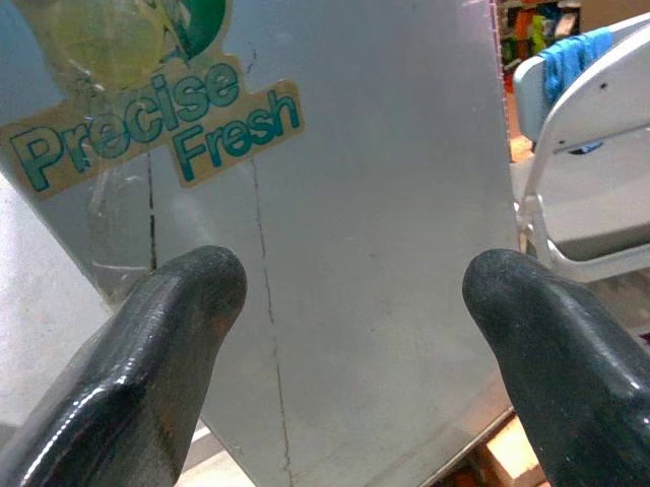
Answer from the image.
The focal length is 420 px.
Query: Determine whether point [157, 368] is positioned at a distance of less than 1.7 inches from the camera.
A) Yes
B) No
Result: B
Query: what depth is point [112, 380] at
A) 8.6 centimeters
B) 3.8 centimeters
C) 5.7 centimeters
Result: C
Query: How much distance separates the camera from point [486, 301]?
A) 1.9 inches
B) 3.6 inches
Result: B
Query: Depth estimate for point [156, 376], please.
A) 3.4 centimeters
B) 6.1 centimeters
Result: B
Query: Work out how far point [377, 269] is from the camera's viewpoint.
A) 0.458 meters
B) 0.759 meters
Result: A
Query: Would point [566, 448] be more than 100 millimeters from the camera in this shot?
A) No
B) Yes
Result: A
